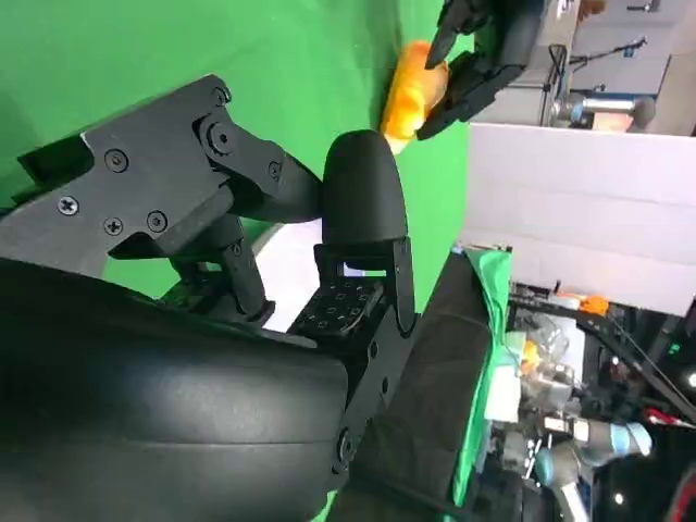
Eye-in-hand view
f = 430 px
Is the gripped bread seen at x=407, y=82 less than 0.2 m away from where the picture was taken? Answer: No
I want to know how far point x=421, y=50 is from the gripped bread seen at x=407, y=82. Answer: 0.034 m
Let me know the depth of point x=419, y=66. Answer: 0.380 m
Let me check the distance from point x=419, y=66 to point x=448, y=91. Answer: 0.035 m
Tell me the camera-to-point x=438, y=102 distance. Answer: 0.392 m
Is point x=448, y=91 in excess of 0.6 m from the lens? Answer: No
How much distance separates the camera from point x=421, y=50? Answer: 0.385 m
